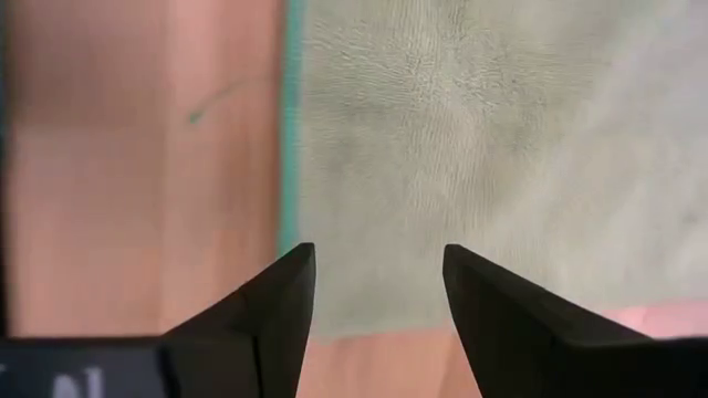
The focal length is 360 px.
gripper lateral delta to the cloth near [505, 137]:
Right by 6 centimetres
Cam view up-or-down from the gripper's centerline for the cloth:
Up
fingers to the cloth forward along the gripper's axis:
7 centimetres
